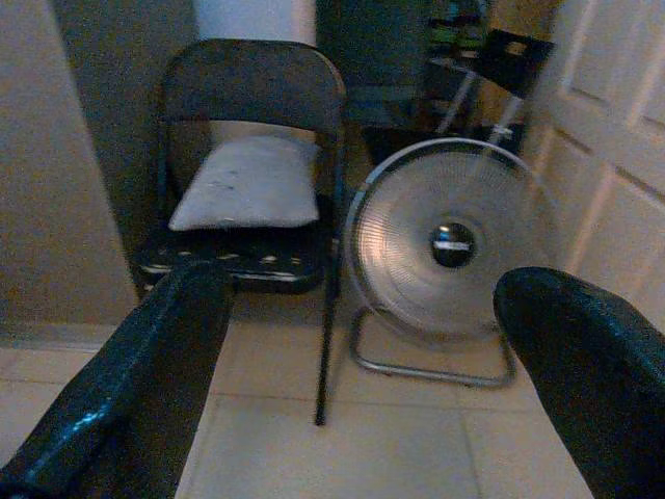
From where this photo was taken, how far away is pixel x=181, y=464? About 7.7 cm from the camera.
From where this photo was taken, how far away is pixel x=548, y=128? About 111.8 cm from the camera.
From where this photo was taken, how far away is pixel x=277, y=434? About 88.8 cm from the camera.
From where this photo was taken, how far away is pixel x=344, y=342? About 109.3 cm from the camera.
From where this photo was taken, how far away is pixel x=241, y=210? About 79.6 cm from the camera.
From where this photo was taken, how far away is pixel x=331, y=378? About 99.9 cm from the camera.
